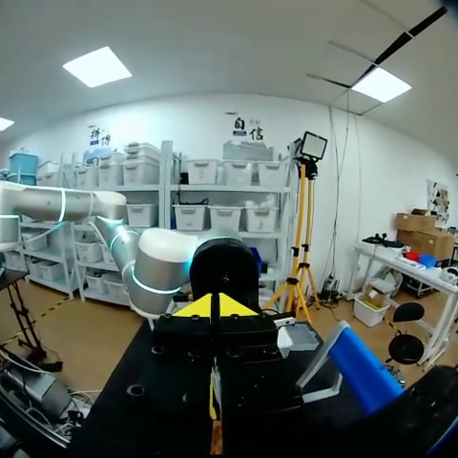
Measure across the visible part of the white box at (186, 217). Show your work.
Real size ≈ 25.8 cm
Edge pixels: (176, 217), (204, 217)
Apparent size = 204 - 176 = 28 px
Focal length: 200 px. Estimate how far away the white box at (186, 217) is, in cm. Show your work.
Depth = focal length * real size / apparent size = 200 * 25.8 / 28 = 184.3 cm
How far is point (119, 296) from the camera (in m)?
1.95
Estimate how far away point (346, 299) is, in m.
2.17
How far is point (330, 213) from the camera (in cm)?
227.5
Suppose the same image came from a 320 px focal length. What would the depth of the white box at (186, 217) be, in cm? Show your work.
Depth = focal length * real size / apparent size = 320 * 25.8 / 28 = 294.9 cm
